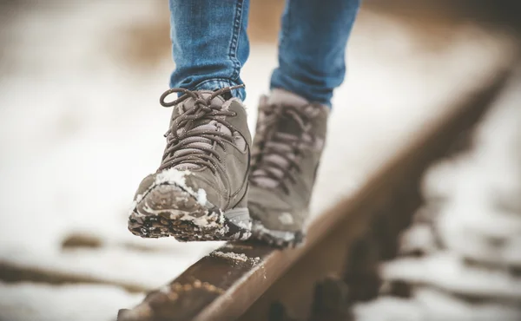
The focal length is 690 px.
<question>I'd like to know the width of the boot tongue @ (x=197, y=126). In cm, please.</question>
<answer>6.0 cm.</answer>
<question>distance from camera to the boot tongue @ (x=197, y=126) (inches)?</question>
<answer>27.3 in.</answer>
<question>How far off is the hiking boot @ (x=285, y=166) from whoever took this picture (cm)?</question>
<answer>81.1 cm.</answer>
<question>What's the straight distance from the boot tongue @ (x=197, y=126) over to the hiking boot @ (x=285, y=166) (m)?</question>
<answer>0.156 m.</answer>
